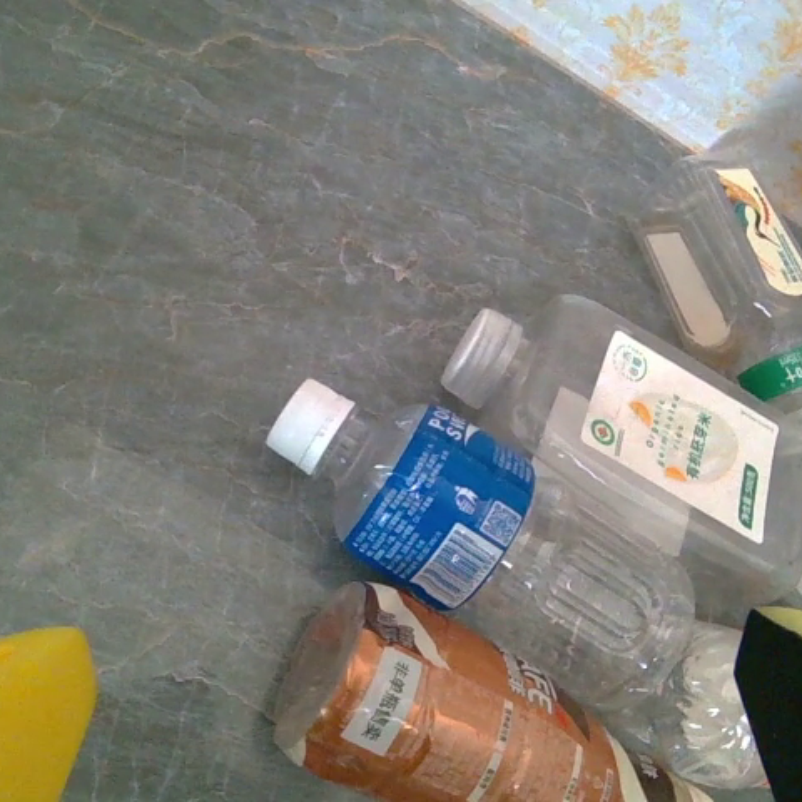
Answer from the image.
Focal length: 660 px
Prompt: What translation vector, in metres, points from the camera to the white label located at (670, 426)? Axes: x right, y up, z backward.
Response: (0.110, -0.010, -0.272)

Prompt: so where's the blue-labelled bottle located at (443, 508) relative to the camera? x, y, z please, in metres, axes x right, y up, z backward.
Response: (0.013, -0.034, -0.213)

